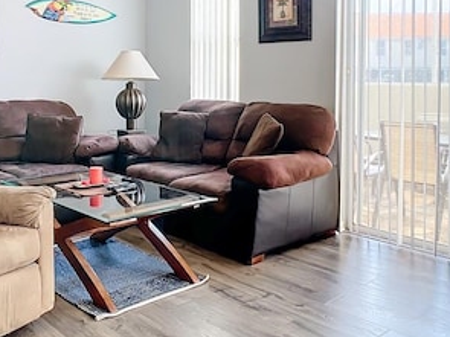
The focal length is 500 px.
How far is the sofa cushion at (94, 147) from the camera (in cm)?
420.3
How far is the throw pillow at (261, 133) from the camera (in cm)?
345.7
